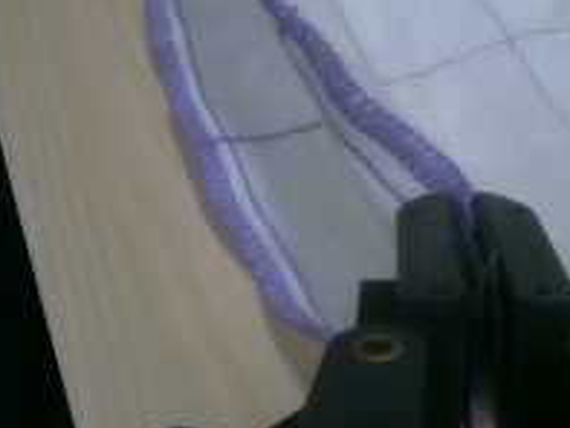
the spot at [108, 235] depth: 178 millimeters
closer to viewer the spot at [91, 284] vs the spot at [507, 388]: The spot at [507, 388]
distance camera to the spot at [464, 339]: 75 millimeters
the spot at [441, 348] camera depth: 74 millimeters
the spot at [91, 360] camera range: 161 millimeters
